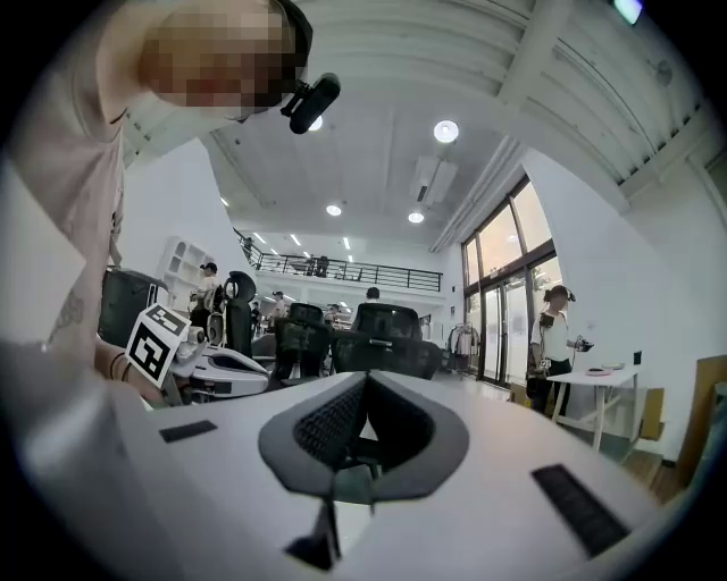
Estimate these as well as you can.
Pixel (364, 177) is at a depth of 16.5 ft.
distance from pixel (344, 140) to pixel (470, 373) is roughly 24.6 ft
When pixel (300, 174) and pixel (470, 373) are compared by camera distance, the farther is pixel (300, 174).
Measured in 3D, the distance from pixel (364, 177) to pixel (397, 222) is 7.3 ft.
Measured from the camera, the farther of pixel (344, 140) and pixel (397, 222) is pixel (397, 222).
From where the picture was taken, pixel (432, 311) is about 21.0 ft away.
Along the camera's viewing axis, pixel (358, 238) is 22.7 ft out.
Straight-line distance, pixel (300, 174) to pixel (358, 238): 10.8 ft.
